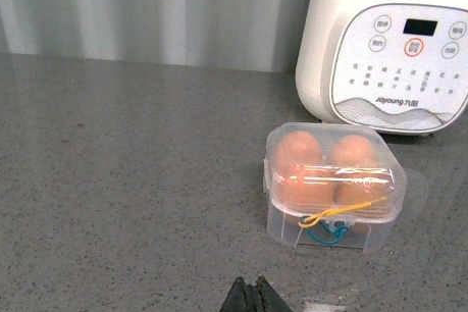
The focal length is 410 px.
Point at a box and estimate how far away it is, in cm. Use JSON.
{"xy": [335, 183], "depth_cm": 30.0}
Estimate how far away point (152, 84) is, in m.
0.639
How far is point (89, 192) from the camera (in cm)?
36.8
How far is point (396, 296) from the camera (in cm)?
27.9
